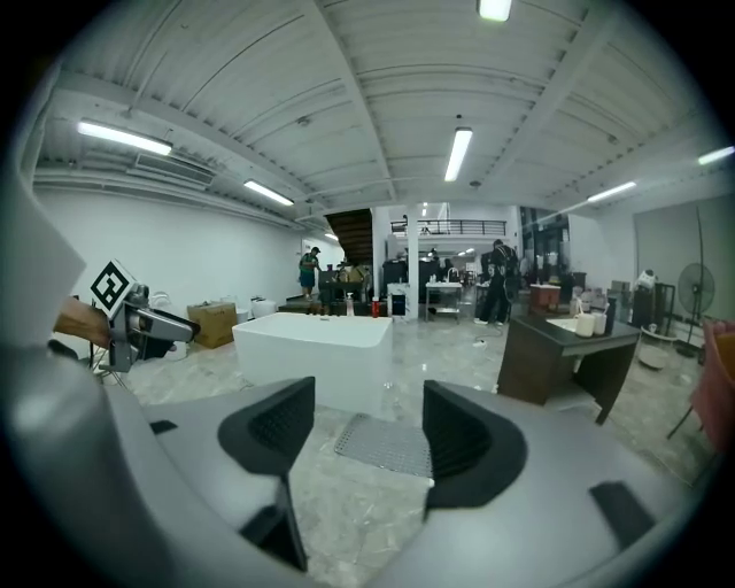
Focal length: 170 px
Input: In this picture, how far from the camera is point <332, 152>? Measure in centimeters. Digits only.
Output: 214.5
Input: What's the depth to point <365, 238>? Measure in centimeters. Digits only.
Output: 492.7
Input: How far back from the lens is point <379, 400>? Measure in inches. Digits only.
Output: 47.4
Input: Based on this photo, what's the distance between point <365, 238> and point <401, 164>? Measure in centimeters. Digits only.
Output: 255.7
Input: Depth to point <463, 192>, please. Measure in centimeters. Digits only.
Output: 327.5
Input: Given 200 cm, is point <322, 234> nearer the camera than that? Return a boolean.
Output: False
